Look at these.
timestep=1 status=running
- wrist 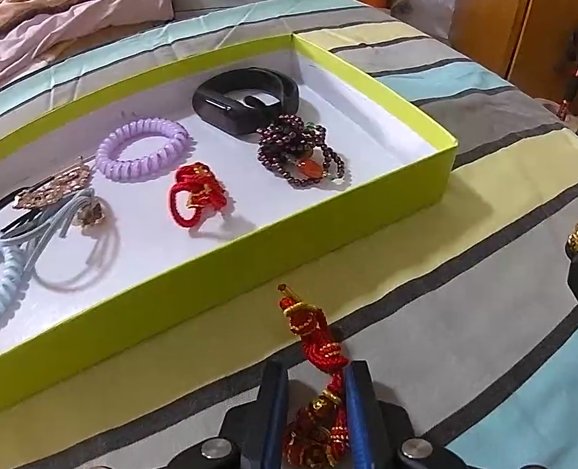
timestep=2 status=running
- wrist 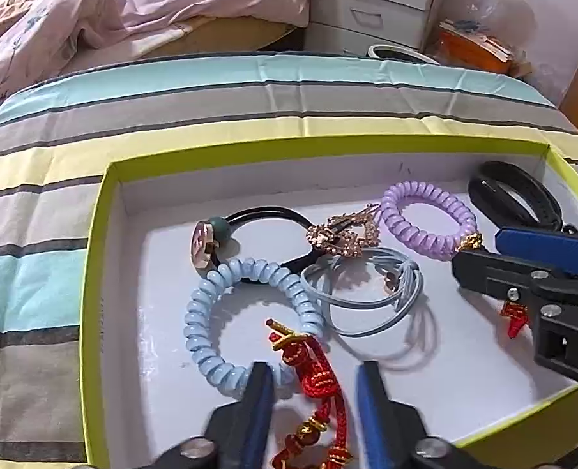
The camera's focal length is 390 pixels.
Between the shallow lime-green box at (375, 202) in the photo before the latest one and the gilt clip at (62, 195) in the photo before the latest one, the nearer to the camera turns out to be the shallow lime-green box.
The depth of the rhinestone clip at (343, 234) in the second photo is 7.3 in.
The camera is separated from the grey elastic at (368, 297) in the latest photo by 6.6 in.
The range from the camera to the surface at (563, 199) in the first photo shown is 7.1 in.
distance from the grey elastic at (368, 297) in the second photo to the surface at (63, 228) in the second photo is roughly 6.3 in
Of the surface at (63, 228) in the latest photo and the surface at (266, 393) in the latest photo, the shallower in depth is the surface at (266, 393) in the latest photo.
